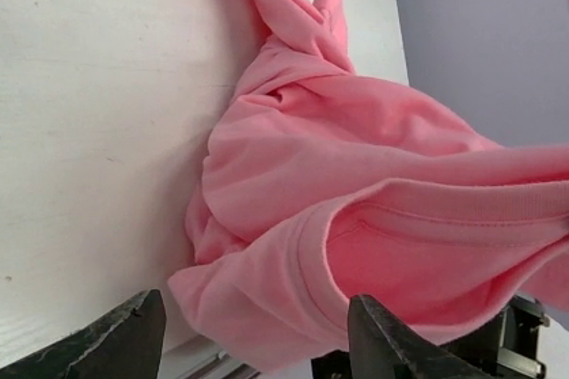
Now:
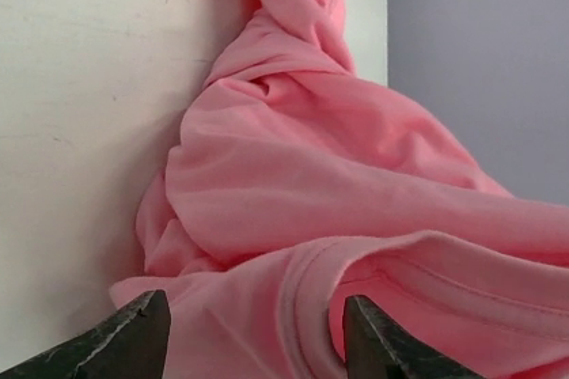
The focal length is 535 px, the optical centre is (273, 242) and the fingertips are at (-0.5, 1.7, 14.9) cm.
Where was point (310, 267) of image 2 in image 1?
[304, 227]
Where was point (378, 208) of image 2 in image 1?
[361, 173]
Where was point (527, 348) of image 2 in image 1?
[483, 259]
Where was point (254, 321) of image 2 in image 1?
[266, 283]
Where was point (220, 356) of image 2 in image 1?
[249, 318]
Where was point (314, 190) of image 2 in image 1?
[310, 168]
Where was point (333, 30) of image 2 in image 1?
[332, 41]
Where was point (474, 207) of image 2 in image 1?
[441, 157]
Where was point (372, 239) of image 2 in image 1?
[350, 195]
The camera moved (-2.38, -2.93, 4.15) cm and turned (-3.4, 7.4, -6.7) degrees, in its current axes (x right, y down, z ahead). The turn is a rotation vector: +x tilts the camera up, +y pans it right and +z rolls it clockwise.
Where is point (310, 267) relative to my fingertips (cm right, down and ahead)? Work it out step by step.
In image 1: (304, 227)
Lens distortion: small
With the camera's turn undone = (304, 227) rotated by (3.4, -7.4, 6.7) degrees = (238, 195)
Disparity in x = 238 − 310 = -72 px
Pixels from centre = 238 − 273 = -35 px
Depth = (focal length × move right − pixels from centre × move ahead) / disparity = (535 × (-2.38) − (-35) × 4.15) / (-72) = (-1273.3 − (-145.25)) / (-72) = -1128.05 / (-72) = 15.7 cm
Right of the camera = (x − centre x) × depth / focal length = (310 − 273) × 15.7 / 535 = 1.1 cm
Down from the camera = (y − centre y) × depth / focal length = (267 − 242) × 15.7 / 535 = 0.7 cm
From the fingertips = (right, down, depth) − fingertips = (1.1, 0.7, 15.7) − (-0.5, 1.7, 14.9) = (1.6, -1.0, 0.8) cm
Between the fingers? maybe
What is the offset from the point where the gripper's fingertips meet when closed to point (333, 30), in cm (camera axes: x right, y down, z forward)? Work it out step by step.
In image 1: (332, 41)
Lens distortion: small
With the camera's turn undone = (332, 41) rotated by (3.4, -7.4, 6.7) degrees = (289, 10)
Disparity in x = 289 − 333 = -44 px
Pixels from centre = 289 − 273 = 16 px
Depth = (focal length × move right − pixels from centre × move ahead) / disparity = (535 × (-2.38) − 16 × 4.15) / (-44) = (-1273.3 − 66.4) / (-44) = -1339.7 / (-44) = 30.4 cm
Right of the camera = (x − centre x) × depth / focal length = (333 − 273) × 30.4 / 535 = 3.4 cm
Down from the camera = (y − centre y) × depth / focal length = (30 − 242) × 30.4 / 535 = -12.0 cm
From the fingertips = (right, down, depth) − fingertips = (3.4, -12.0, 30.4) − (-0.5, 1.7, 14.9) = (3.9, -13.7, 15.5) cm
Between the fingers? no
